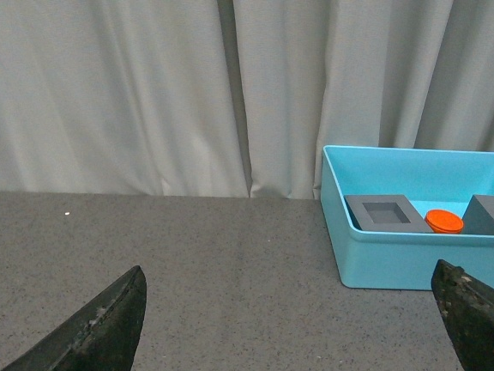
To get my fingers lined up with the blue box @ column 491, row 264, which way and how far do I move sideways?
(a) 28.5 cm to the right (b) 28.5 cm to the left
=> (a) 28.5 cm to the right
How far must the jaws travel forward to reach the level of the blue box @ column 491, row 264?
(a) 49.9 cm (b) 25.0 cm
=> (b) 25.0 cm
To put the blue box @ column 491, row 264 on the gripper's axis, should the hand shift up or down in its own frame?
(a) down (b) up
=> (a) down
